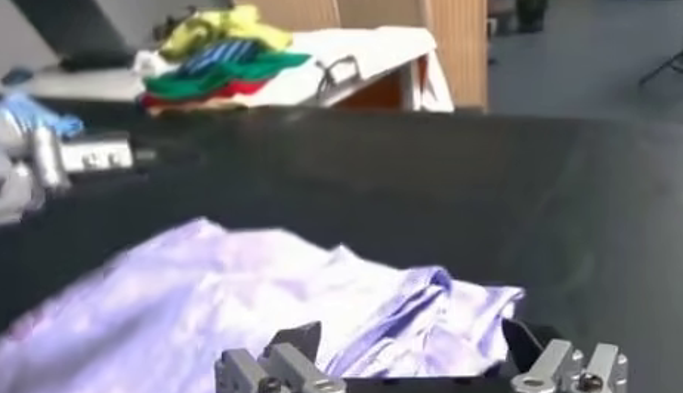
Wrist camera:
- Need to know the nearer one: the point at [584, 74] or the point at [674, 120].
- The point at [674, 120] is closer to the camera.
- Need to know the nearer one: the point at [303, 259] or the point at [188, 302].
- The point at [188, 302] is closer to the camera.
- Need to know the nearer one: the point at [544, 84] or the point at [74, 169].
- The point at [74, 169] is closer to the camera.
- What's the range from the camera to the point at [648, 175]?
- 38.6 cm or so.
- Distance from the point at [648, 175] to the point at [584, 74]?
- I'd say 317.7 cm.
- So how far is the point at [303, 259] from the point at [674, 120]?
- I get 260.0 cm.
